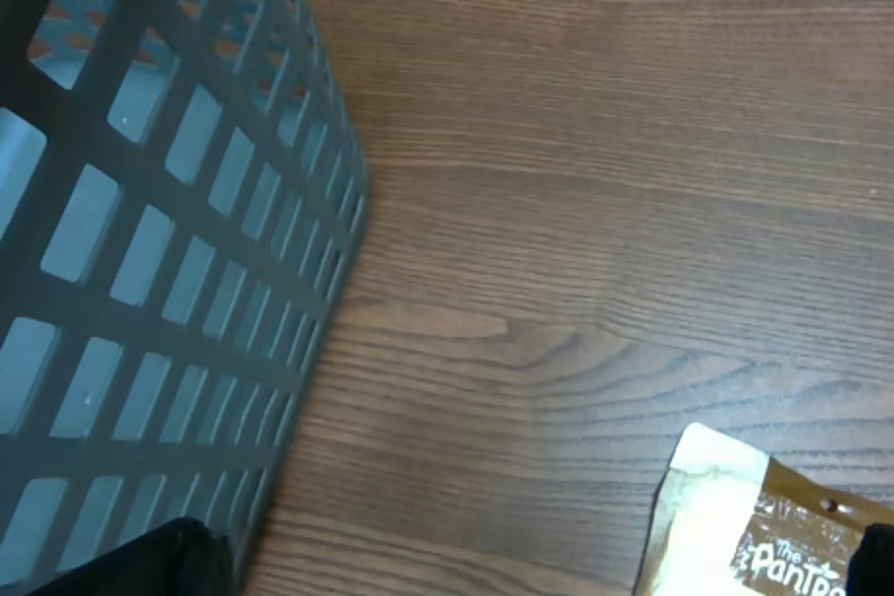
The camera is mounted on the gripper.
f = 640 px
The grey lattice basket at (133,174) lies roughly 143 millimetres from the fingertips.
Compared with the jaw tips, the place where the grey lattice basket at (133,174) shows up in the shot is higher.
